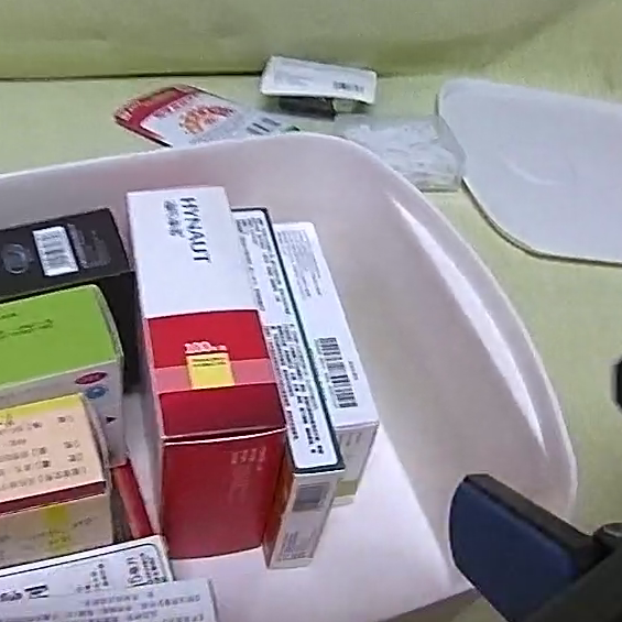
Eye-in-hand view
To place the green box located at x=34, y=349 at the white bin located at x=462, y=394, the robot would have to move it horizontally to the right in the image.
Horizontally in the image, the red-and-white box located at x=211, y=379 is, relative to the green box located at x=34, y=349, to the right.
